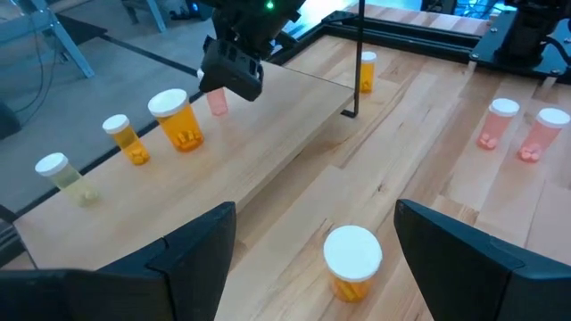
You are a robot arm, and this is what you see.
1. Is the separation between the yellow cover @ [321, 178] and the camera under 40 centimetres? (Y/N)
Not in view.
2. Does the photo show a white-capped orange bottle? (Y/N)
Y.
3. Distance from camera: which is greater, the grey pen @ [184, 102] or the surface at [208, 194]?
Grey pen not found.
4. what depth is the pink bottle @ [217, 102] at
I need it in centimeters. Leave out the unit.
39.3
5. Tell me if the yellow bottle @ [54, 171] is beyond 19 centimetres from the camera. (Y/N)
Y.
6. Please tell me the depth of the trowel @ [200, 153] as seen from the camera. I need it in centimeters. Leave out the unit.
Can't see any trowel.
